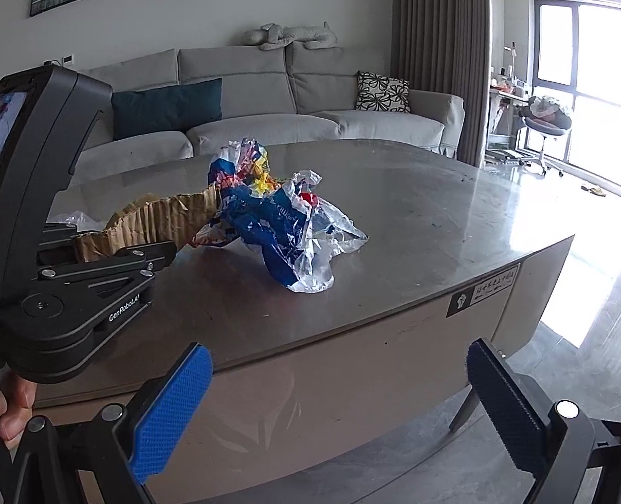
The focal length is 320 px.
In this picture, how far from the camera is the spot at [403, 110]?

1.930 metres

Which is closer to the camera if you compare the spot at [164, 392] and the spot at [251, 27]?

the spot at [164, 392]

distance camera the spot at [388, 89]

1.948 metres

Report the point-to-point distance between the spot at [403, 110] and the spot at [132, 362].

2.165 metres

